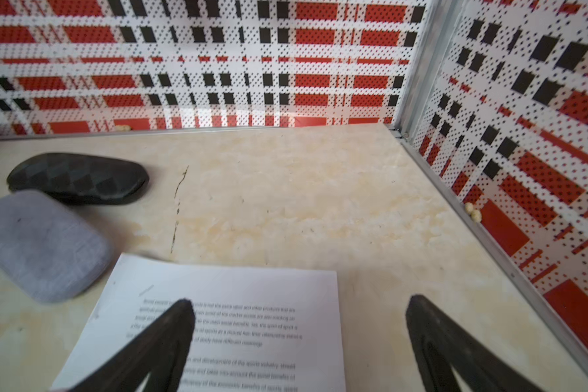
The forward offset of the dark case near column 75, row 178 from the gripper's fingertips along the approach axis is 7 inches.
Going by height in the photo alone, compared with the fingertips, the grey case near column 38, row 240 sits higher.
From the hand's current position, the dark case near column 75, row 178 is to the left.
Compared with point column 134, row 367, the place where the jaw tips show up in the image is higher.
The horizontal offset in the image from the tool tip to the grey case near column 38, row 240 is 10 inches to the left.
